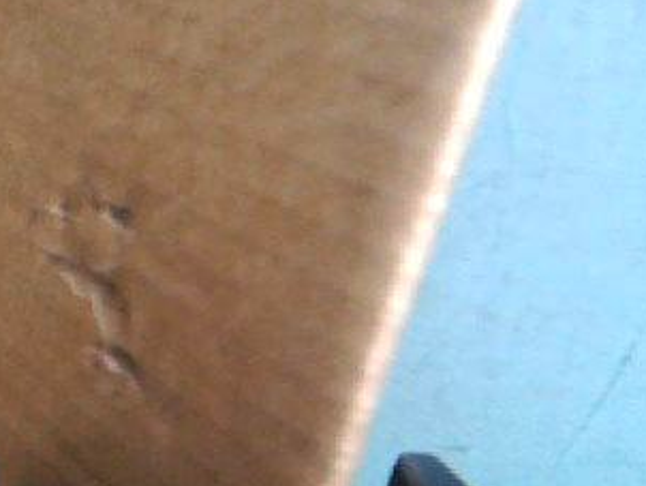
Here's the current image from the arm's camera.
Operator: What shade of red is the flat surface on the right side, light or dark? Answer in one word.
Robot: Blue
Operator: Judging by depth only, is the surface at column 285, row 418 nearer to the viewer than the small dent at column 90, row 277? Reply YES or NO.
Robot: YES.
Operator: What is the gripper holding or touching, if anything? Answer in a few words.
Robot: Nothing that can be seen
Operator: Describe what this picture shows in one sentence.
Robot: A blurry close-up shows a brown surface with a few dents or tears on its left side and a pale edge, next to a light blue surface with a dark object poking in at the bottom.
Operator: At what distance from the camera does the surface at column 614, row 414 appear?
Robot: Roughly 22.3 cm from the viewpoint.
Operator: Is the surface at column 217, row 153 more in the foreground than the surface at column 24, row 65? Reply YES or NO.
Robot: YES.
Operator: distance from camera to the surface at column 317, row 37?
Robot: Close to 9.1 cm.
